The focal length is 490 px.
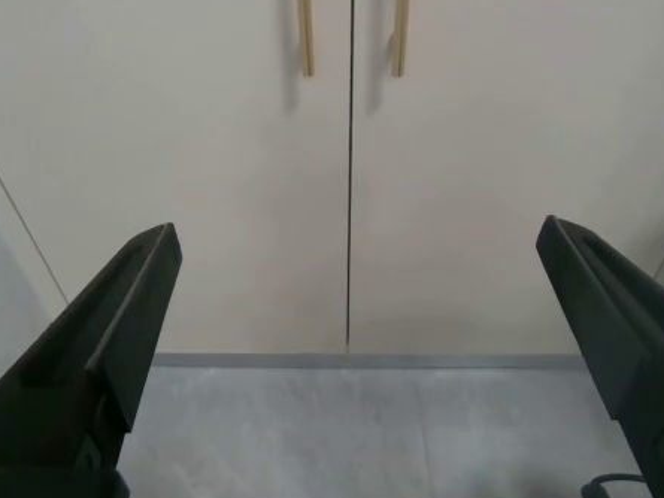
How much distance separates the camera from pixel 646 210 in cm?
55.3

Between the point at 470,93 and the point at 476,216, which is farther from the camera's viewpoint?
the point at 476,216

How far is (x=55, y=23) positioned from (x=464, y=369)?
734mm

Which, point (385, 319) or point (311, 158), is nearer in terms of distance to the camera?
point (311, 158)

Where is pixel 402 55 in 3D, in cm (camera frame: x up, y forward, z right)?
(16.9, 42.2, 6.1)

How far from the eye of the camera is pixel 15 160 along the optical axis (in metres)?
0.49

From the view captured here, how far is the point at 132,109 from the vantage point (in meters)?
0.46

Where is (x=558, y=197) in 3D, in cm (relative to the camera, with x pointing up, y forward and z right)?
(5.8, 53.9, 25.4)

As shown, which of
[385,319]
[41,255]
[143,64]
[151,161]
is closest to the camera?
[143,64]

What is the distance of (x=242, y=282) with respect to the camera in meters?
0.62

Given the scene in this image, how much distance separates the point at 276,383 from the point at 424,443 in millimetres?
256

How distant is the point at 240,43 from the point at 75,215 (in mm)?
283

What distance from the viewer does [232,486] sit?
2.288 ft

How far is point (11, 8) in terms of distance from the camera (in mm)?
396

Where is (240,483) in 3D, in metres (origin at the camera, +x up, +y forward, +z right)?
(-0.347, 0.700, -0.134)

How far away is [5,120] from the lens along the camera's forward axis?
463 mm

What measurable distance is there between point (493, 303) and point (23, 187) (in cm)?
59.2

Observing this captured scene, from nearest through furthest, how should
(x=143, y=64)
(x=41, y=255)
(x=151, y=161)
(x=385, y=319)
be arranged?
(x=143, y=64), (x=151, y=161), (x=41, y=255), (x=385, y=319)

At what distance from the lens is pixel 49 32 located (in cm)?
40.9

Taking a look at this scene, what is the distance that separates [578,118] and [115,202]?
0.49 m

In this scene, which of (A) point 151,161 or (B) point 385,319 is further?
(B) point 385,319

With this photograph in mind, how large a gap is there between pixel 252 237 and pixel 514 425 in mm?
515

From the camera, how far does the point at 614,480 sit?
2.260ft
